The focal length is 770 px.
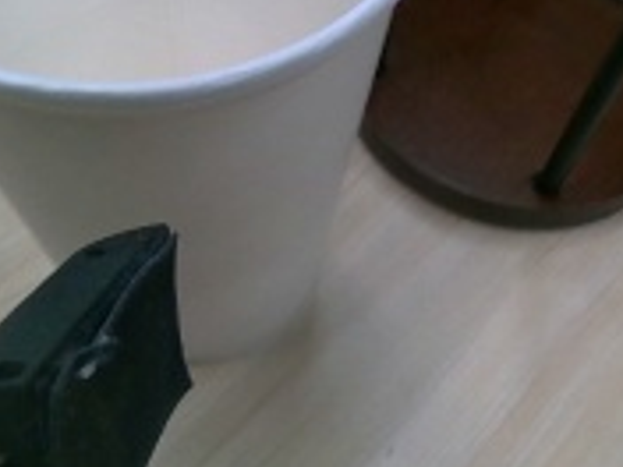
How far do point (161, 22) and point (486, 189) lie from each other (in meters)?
0.10

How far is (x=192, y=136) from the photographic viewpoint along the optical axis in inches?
4.22

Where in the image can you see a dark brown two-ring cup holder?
(518, 93)

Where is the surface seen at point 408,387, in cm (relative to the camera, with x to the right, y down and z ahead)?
(2.4, 3.8, 18.7)

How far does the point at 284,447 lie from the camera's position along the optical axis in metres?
0.18

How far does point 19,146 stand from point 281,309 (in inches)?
3.16

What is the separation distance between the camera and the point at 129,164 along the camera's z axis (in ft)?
0.33

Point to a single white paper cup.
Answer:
[136,47]

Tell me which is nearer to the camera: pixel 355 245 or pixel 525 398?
pixel 525 398

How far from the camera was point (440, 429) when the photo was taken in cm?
18.2

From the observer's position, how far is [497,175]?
21.2 cm

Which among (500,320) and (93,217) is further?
(500,320)

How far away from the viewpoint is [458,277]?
20.6 cm

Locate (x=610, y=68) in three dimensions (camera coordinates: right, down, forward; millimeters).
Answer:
(67, -37, 166)

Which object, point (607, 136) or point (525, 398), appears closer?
point (525, 398)

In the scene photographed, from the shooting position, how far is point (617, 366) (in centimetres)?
19.3

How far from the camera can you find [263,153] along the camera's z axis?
11.7 cm

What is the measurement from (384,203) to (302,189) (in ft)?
0.28

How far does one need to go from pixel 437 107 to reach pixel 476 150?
19 mm
